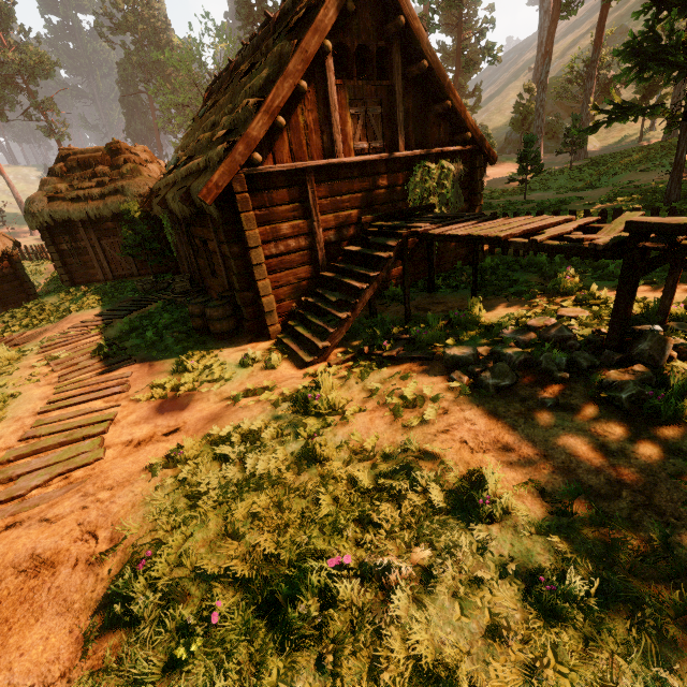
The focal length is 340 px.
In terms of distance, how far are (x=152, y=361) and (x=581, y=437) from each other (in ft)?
27.4

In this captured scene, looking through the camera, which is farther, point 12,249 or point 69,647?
point 12,249

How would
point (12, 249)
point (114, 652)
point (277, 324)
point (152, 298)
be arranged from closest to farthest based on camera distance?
point (114, 652), point (277, 324), point (152, 298), point (12, 249)

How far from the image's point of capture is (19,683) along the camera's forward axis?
2.58 m

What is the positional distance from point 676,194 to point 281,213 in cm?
1283

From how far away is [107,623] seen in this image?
2.84 metres

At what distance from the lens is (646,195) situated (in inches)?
496

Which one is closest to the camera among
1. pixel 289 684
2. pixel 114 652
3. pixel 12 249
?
pixel 289 684

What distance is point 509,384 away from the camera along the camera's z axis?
4.54 meters

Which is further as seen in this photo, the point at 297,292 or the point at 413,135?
the point at 413,135

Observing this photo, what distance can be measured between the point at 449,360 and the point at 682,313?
3.58 metres

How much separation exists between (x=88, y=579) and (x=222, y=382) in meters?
3.84

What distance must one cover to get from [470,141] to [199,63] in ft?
186

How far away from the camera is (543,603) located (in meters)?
2.54

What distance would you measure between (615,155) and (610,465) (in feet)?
107

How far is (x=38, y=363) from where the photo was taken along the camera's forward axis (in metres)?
8.70

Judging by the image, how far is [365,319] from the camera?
8.52 meters

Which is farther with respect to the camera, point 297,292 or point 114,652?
point 297,292

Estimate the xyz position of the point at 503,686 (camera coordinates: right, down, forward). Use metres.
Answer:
(1.04, 2.23, 2.23)

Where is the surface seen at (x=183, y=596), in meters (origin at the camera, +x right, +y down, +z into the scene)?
(-1.37, 2.16, 2.93)

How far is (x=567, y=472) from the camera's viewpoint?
345 centimetres

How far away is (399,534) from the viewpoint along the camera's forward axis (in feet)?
10.3

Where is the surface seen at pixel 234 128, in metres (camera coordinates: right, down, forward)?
(-2.37, -4.68, 7.48)
